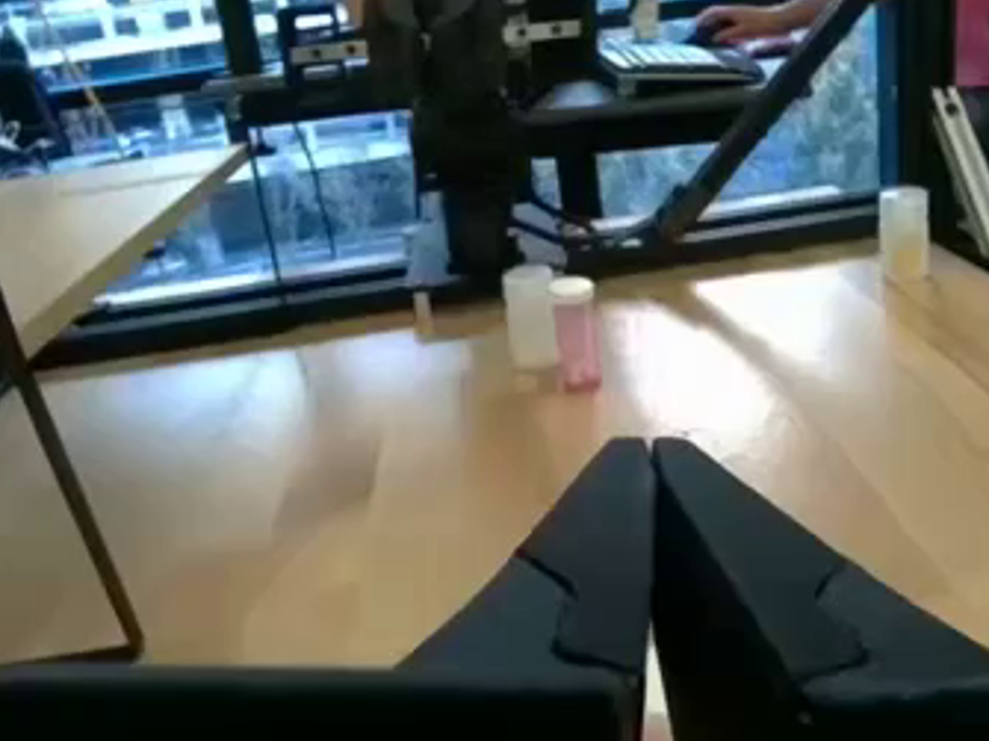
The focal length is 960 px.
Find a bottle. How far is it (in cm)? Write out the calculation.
Position in the image: (577, 329)
Endpoints: (571, 277), (580, 389)
Apparent size = √((580 - 571)² + (389 - 277)²) = 112 px
True size ≈ 7.0 cm
Depth = focal length × true size / apparent size = 960 × 7.0 / 112 = 60.0 cm
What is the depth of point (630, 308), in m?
0.690
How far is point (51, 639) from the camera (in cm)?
40.5
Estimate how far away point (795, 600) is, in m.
0.066
